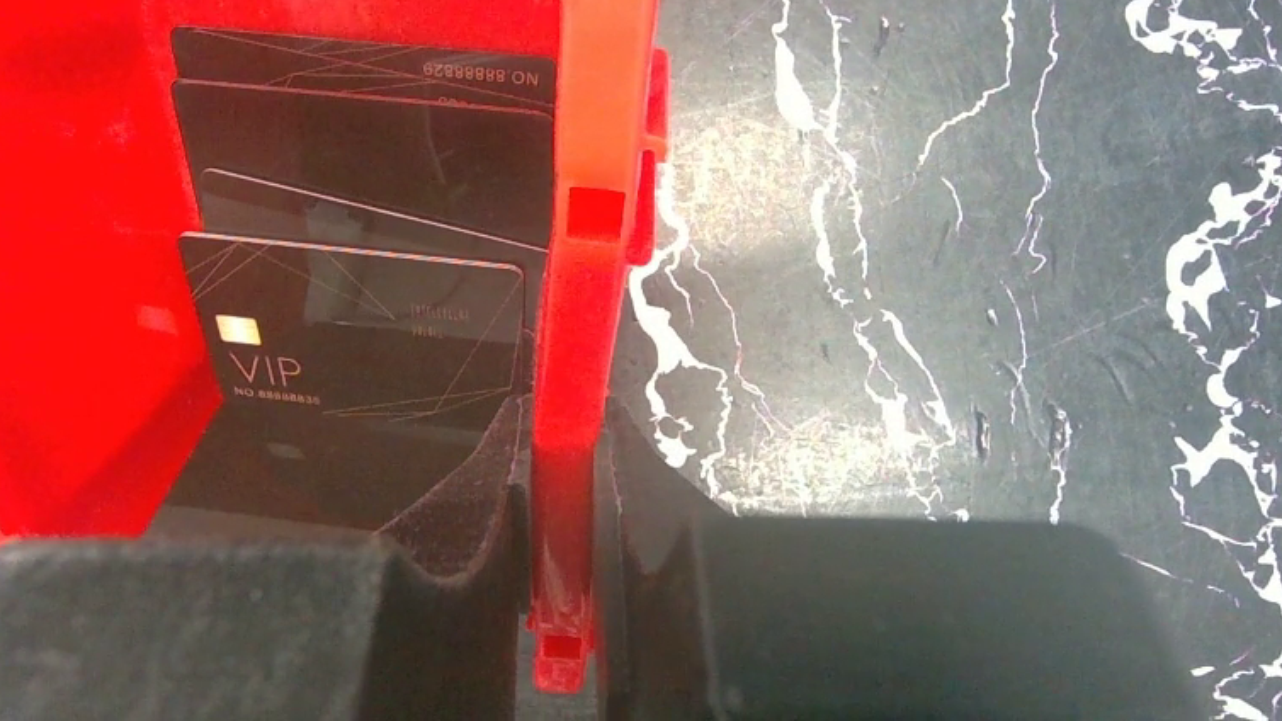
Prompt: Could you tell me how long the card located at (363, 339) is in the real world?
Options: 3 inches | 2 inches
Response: 3 inches

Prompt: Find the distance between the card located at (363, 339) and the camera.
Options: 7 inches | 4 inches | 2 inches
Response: 7 inches

